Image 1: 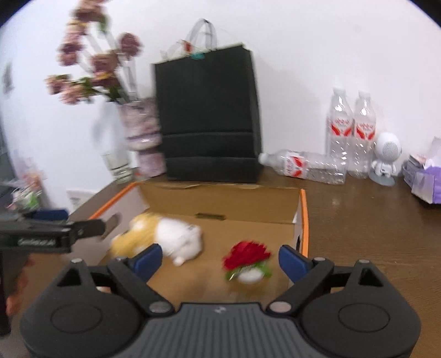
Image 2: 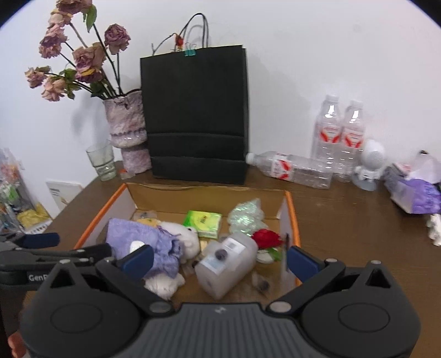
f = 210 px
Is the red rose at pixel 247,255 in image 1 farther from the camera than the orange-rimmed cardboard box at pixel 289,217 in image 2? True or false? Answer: false
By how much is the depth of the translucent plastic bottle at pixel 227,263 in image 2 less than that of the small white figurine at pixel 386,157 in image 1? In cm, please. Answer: 14.3 centimetres
